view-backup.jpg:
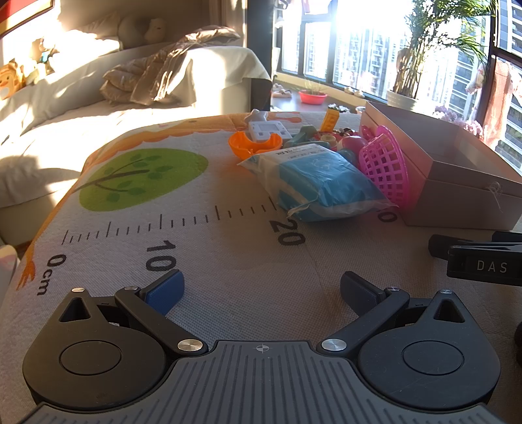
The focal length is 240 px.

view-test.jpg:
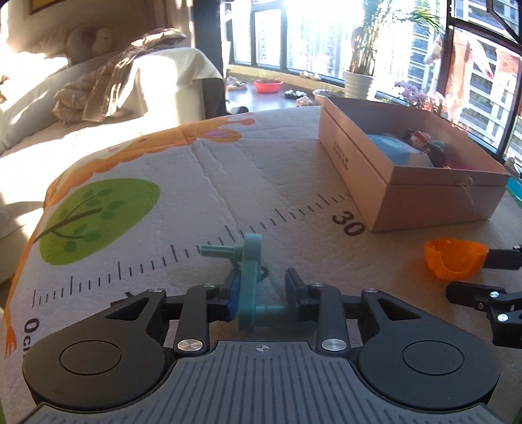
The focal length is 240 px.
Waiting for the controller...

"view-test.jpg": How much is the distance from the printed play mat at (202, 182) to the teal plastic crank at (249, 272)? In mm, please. 157
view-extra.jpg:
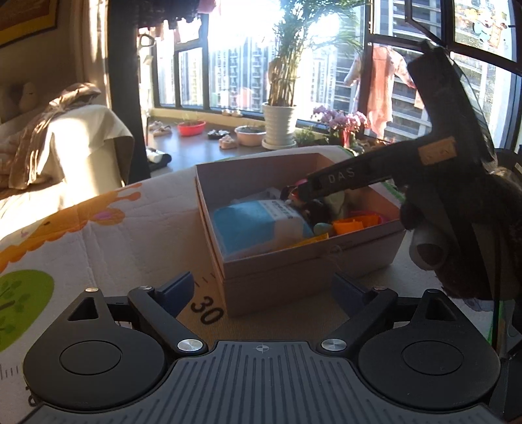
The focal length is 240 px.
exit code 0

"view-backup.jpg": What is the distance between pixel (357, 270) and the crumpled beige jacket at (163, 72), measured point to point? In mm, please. 889
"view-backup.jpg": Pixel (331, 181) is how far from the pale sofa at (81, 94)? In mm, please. 1466
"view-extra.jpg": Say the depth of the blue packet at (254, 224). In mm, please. 247
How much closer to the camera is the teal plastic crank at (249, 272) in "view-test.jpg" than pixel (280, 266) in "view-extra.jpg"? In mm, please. 47
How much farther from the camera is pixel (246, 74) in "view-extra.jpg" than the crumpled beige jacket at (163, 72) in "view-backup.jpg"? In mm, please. 1896
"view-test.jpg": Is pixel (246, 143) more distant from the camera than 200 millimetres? yes
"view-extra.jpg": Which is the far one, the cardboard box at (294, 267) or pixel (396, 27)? pixel (396, 27)
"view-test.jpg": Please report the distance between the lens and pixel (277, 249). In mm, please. 195
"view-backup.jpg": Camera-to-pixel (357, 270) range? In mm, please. 165
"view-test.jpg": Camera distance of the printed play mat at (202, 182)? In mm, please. 266
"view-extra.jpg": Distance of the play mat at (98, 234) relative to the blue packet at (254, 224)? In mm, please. 228
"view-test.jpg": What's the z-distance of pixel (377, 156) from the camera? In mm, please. 186
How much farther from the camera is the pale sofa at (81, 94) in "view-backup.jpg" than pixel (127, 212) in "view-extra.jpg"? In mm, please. 629
